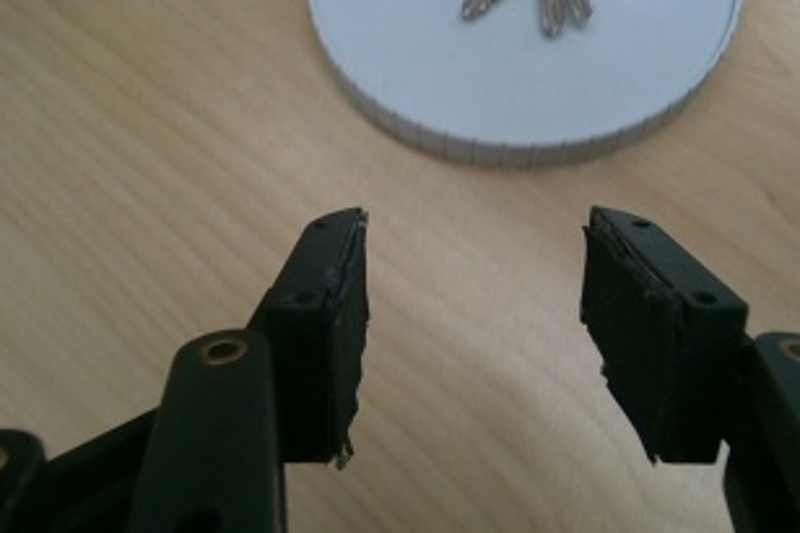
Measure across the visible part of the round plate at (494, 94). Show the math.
Physical span ≈ 15.1 cm
Edge pixels: (320, 37), (728, 37)
Apparent span = 728 − 320 = 408 px
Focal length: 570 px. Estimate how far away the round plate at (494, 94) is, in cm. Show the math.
Depth = focal length × physical span ÷ apparent span = 570 × 15.1 ÷ 408 = 21.1 cm
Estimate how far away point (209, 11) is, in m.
0.24
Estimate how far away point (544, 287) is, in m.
0.19
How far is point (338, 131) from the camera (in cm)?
21.4
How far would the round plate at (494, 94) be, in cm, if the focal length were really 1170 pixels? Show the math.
Depth = focal length × physical span ÷ apparent span = 1170 × 15.1 ÷ 408 = 43.3 cm
